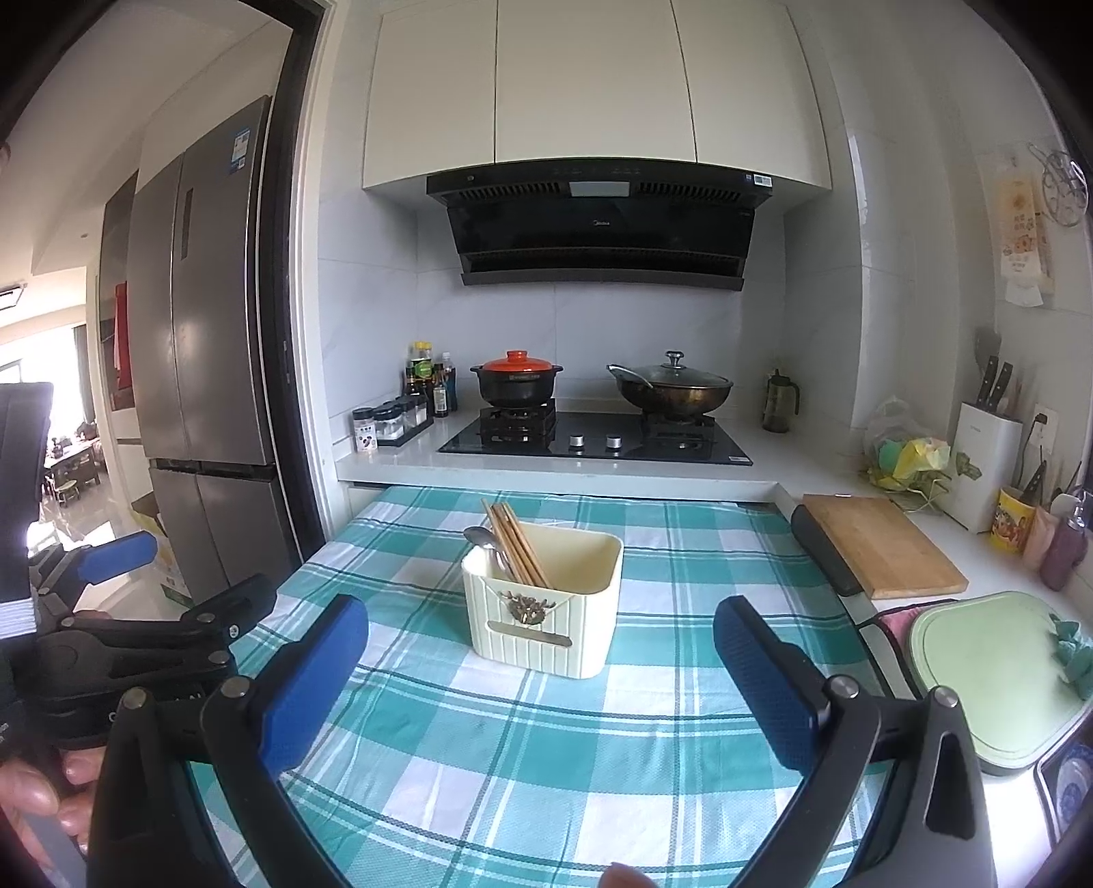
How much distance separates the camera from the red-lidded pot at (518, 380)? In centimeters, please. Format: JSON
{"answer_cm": 106.7}
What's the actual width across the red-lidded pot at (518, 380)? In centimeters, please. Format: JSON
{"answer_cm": 21.5}
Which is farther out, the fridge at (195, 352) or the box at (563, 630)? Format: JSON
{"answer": "fridge"}
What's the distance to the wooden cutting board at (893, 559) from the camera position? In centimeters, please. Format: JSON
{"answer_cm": 45.0}
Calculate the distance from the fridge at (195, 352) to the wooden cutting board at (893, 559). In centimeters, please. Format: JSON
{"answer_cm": 164.1}
